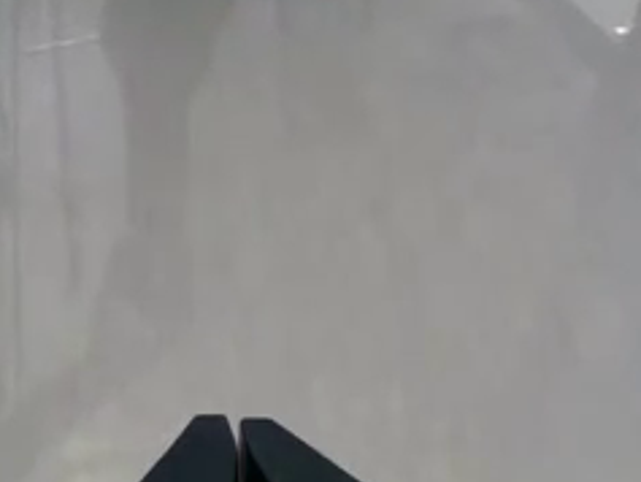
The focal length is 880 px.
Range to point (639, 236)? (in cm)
34.8
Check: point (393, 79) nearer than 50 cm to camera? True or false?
True
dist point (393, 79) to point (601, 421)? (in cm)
17.8
